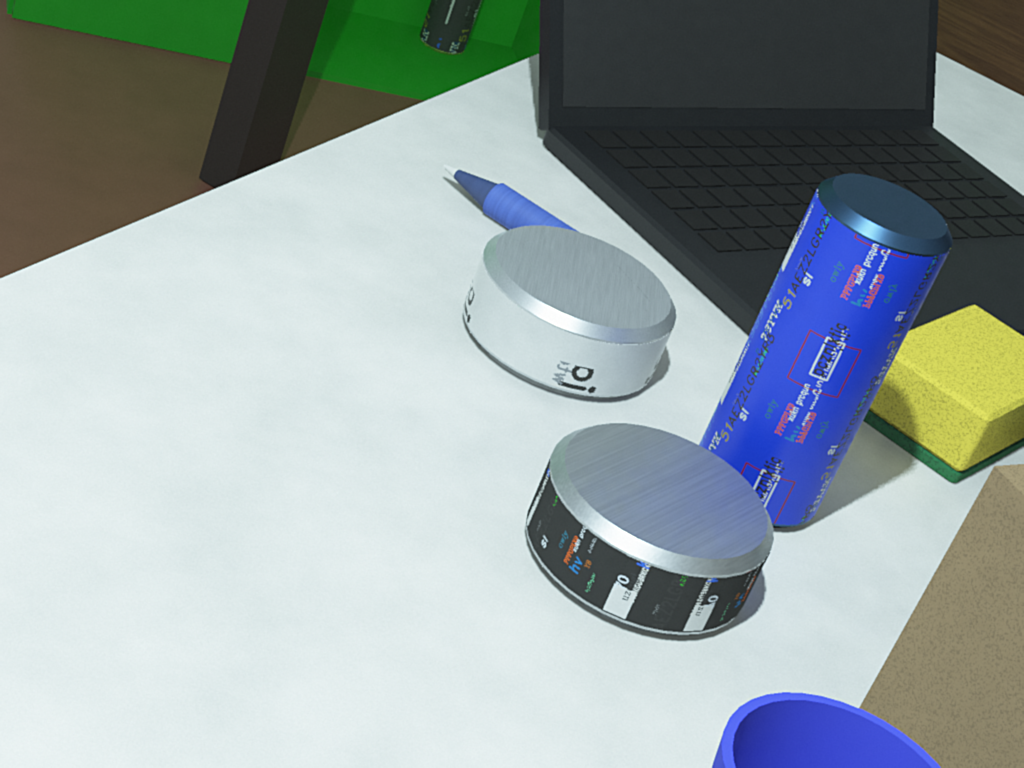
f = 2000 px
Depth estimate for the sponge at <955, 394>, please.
84.7 centimeters
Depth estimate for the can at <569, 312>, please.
79.6 centimeters
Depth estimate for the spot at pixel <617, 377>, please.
80.9 centimeters
